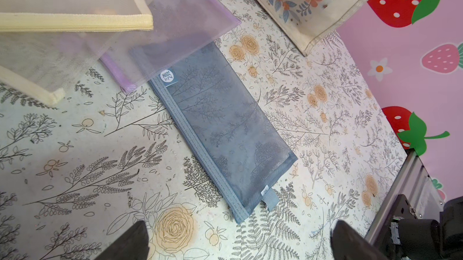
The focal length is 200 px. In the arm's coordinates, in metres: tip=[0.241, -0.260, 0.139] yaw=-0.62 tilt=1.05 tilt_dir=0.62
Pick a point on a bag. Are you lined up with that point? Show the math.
Bag: at (245, 156)
Going straight down, the gripper lands at: (178, 228)
Offset right in the image ≈ 0.075 m
Offset up in the image ≈ 0.078 m
Image right, in the arm's axes = (cos(yaw), sin(yaw)) = (cos(-0.62), sin(-0.62)) = (0.814, -0.581)
Image up, in the arm's axes = (-sin(yaw), cos(yaw)) = (0.581, 0.814)
Move = offset right × image right + offset up × image up = 0.075 × (0.814, -0.581) + 0.078 × (0.581, 0.814) = (0.106, 0.020) m
Target = tip + move = (0.241, -0.260) + (0.106, 0.020) = (0.347, -0.240) m
Distance to move = √(0.106² + 0.020²) = 0.108 m
Lined up (within 0.02 m)? 0.108 ≥ 0.02, so no
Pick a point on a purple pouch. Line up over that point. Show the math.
Purple pouch: at (192, 17)
Going straight down, the gripper lands at: (178, 228)
Offset right in the image ≈ -0.022 m, after correcting for the viewing angle (in raw pixels, the point is right of the landing spot)
Offset up in the image ≈ 0.262 m
Image right, in the arm's axes = (cos(yaw), sin(yaw)) = (cos(-0.62), sin(-0.62)) = (0.814, -0.581)
Image up, in the arm's axes = (-sin(yaw), cos(yaw)) = (0.581, 0.814)
Move = offset right × image right + offset up × image up = -0.022 × (0.814, -0.581) + 0.262 × (0.581, 0.814) = (0.134, 0.226) m
Target = tip + move = (0.241, -0.260) + (0.134, 0.226) = (0.375, -0.034) m
Distance to move = √(0.134² + 0.226²) = 0.263 m
Lined up already (within 0.02 m)? 0.263 ≥ 0.02, so no
